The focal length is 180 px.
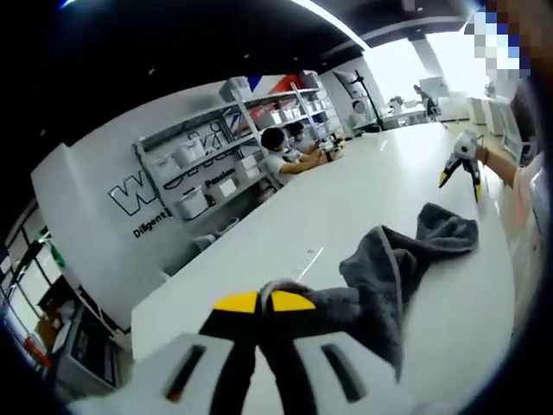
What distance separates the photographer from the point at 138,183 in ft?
6.050

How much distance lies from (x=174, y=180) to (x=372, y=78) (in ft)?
18.488

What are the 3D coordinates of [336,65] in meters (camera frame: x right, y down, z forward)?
(2.027, -4.426, 4.105)

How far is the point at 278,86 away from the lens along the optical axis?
3621 mm

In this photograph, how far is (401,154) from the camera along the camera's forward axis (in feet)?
2.802

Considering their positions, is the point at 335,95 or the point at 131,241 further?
the point at 335,95

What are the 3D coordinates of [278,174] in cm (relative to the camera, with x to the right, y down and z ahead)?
(6.9, -32.4, 175.4)

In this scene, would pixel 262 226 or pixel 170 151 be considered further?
pixel 170 151

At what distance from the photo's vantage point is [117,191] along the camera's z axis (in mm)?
1650

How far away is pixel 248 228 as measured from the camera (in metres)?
0.928

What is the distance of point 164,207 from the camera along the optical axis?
6.717 feet

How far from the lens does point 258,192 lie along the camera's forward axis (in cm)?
293.0

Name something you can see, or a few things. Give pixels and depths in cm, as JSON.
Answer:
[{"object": "seated person", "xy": [277, 154], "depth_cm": 176.8}]

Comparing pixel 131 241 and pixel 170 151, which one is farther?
pixel 170 151

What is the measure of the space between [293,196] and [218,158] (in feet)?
6.471

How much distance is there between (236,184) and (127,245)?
5.874 ft

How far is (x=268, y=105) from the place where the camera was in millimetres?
3308

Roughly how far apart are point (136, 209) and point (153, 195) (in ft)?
0.942
